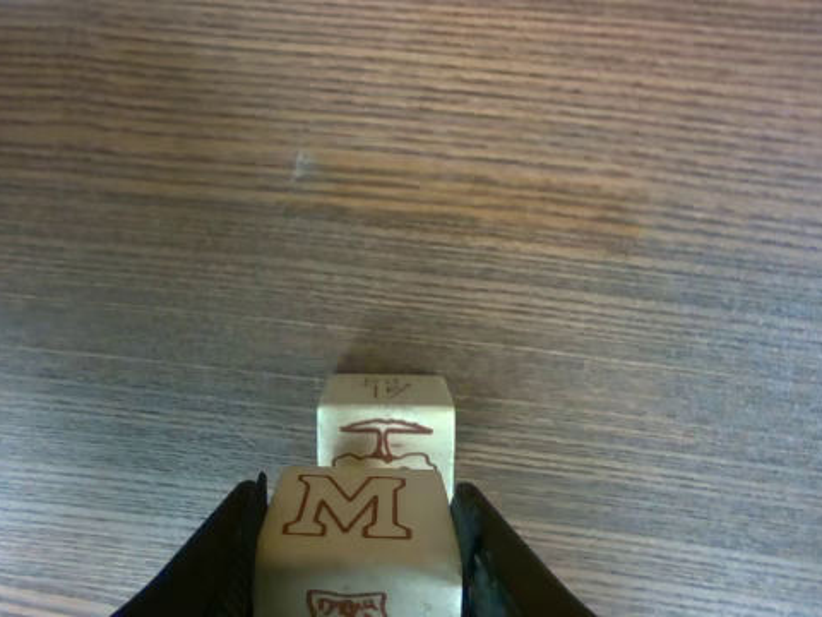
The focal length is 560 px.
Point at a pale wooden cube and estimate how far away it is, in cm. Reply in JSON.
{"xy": [358, 549], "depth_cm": 7.8}
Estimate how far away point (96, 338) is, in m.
0.154
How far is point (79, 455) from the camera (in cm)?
15.9
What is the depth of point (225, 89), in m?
0.144
